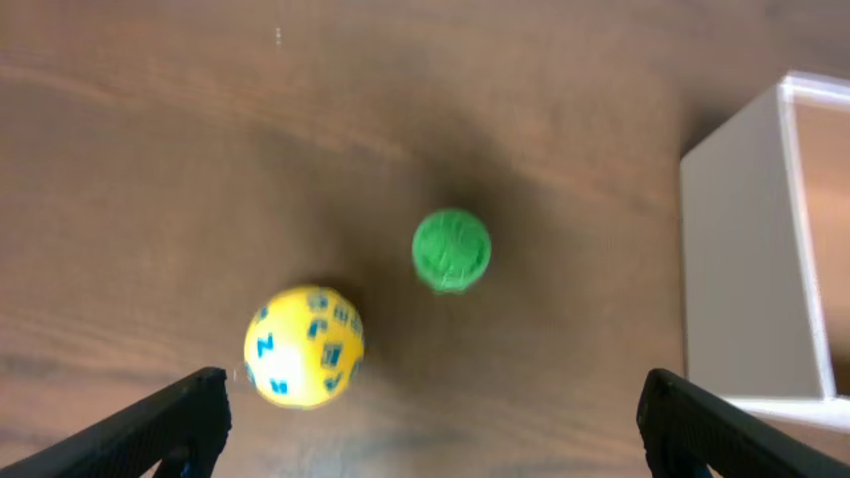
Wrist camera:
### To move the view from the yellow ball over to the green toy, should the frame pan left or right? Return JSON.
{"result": "right"}

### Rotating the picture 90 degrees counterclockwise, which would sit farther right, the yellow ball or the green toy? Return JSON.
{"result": "the yellow ball"}

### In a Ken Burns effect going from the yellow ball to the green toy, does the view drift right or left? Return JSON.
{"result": "right"}

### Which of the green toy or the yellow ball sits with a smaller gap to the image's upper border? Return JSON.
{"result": "the green toy"}

